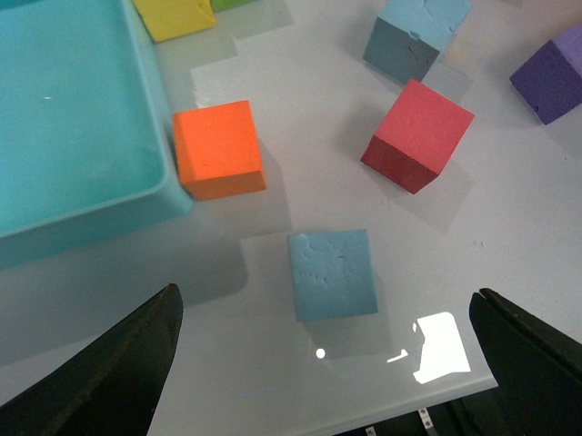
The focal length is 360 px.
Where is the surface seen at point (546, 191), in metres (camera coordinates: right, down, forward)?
(0.232, -0.029, 0.326)

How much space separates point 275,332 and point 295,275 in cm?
7.8

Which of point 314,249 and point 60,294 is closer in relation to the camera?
point 314,249

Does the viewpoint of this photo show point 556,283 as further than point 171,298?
Yes

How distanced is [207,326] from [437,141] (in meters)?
0.23

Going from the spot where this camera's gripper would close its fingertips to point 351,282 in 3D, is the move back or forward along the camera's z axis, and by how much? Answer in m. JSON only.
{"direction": "forward", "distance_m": 0.144}

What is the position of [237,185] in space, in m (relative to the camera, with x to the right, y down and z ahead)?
(-0.042, -0.030, 0.292)

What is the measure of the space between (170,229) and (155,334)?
0.801 ft

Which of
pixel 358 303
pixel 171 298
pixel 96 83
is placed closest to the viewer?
pixel 171 298

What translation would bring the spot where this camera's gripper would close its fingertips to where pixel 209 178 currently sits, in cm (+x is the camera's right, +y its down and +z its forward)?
(-6.8, -5.4, 16.4)

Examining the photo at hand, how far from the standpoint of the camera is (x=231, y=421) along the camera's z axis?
28.6cm

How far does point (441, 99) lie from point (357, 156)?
3.31 inches

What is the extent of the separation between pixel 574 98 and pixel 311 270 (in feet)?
0.88

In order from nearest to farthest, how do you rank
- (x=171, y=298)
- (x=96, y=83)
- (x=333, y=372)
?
(x=171, y=298), (x=333, y=372), (x=96, y=83)

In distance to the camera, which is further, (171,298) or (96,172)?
(96,172)

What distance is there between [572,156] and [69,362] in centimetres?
41.3

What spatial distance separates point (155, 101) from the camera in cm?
25.0

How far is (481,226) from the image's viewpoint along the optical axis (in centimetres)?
31.8

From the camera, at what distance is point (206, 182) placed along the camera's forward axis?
27.0 centimetres

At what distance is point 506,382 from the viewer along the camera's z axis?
0.09 m

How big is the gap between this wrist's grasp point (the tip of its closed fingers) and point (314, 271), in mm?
146

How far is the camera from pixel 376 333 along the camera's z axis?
299mm

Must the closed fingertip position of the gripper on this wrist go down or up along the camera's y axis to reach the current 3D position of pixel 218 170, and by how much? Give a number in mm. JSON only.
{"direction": "up", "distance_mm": 60}

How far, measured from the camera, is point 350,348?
0.30m

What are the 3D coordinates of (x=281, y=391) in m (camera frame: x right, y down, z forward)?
(-0.007, 0.135, 0.290)

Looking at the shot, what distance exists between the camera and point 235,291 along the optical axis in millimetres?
305

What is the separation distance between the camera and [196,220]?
31.8cm
